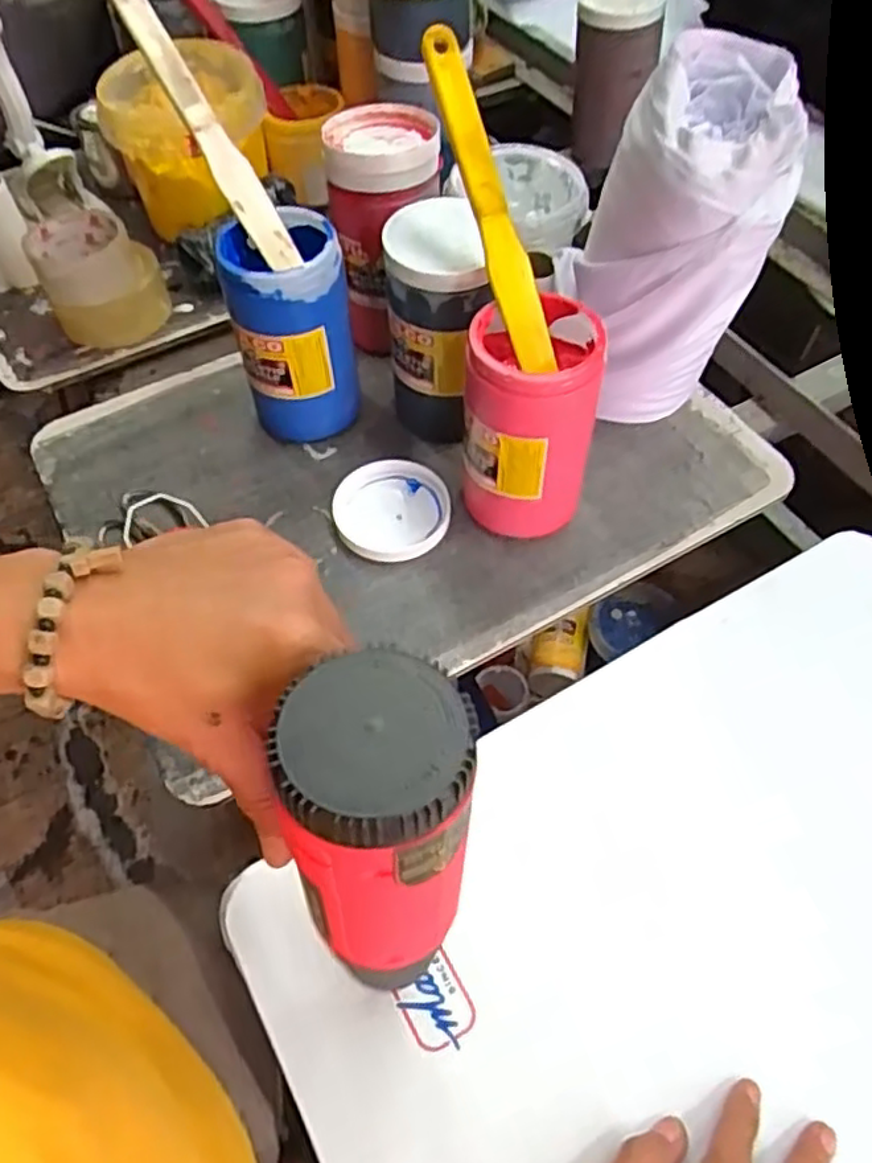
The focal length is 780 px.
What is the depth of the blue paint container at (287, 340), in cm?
65.2
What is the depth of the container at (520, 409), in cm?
58.9
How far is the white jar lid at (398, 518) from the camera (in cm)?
64.3
